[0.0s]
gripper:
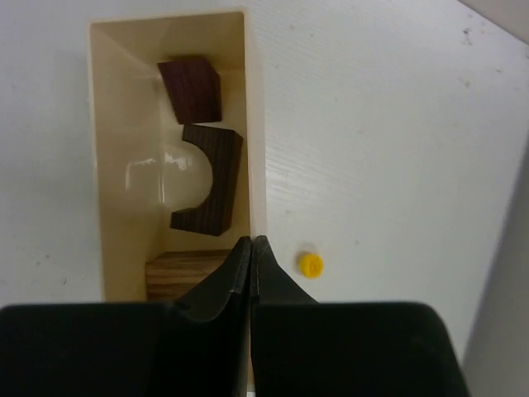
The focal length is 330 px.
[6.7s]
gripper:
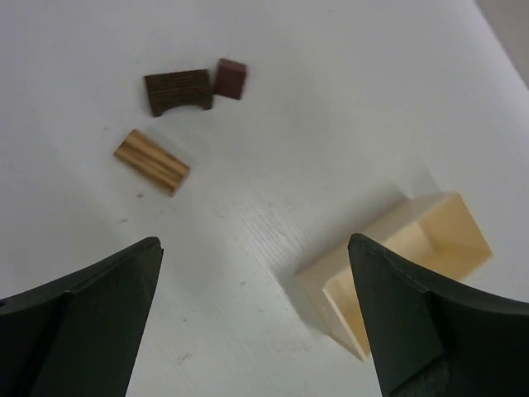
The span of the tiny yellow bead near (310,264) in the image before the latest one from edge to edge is 0.8 inches.
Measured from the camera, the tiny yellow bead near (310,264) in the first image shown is 9.9 inches away.
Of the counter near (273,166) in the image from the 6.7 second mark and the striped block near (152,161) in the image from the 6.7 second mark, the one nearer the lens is the striped block.
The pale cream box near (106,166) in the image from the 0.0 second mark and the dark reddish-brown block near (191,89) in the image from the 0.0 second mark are 2.5 inches apart.
